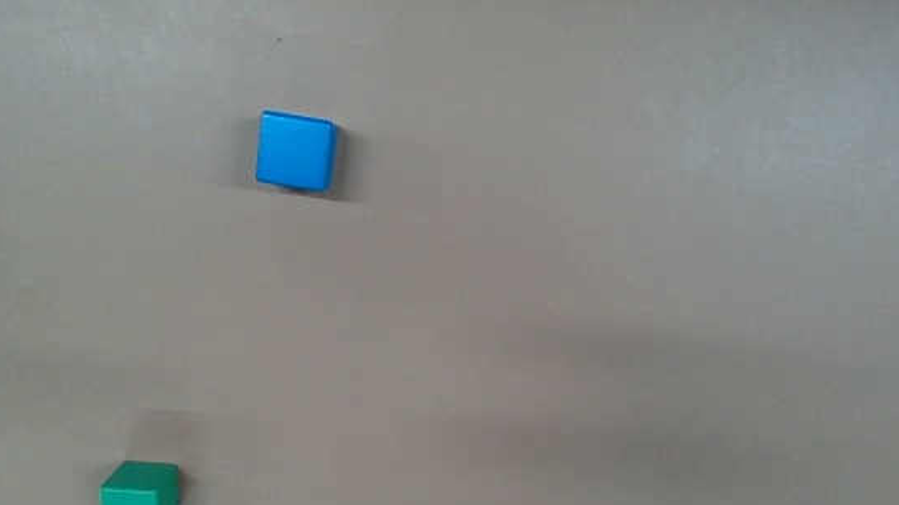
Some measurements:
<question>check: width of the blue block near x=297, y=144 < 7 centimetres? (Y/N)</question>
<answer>Y.</answer>
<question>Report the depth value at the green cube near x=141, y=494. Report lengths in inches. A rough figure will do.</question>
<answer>Depth: 21 inches.</answer>
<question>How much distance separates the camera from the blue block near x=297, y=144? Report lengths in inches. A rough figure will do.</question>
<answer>Its depth is about 18 inches.</answer>
